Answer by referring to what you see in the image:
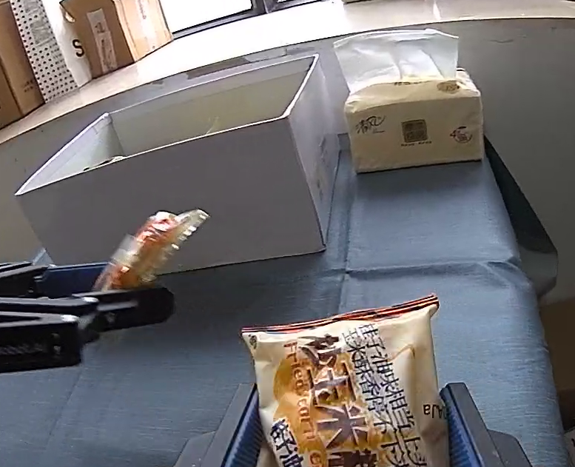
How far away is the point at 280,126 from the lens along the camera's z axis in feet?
1.047

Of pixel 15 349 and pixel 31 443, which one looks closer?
pixel 15 349

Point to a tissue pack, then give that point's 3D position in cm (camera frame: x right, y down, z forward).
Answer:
(412, 123), at (11.9, -11.0, 42.5)

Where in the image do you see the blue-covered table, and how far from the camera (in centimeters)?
(431, 241), 34.8 centimeters

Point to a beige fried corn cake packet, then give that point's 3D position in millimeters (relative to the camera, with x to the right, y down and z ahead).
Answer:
(342, 360), at (13, 32, 111)

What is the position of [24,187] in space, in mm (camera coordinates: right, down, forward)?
(-267, -52, 405)

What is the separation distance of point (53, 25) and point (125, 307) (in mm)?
925

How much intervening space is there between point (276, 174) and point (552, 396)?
9.59 inches

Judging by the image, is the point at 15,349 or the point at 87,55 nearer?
the point at 15,349

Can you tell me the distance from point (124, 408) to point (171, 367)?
47 mm

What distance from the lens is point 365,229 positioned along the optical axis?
1.271 feet

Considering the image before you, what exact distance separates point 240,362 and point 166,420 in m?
0.065

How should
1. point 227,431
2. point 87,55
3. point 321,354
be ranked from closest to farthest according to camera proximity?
point 227,431, point 321,354, point 87,55

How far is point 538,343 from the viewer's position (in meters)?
0.244

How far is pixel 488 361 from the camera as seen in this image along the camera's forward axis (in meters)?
0.242

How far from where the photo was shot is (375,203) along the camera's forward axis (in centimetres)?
41.6

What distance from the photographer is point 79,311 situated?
184mm

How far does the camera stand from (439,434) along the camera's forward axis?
0.095 meters

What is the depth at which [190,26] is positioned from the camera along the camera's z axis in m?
1.107

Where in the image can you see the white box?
(179, 204)

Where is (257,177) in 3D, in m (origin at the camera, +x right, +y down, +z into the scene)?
(-0.023, -0.042, 0.346)
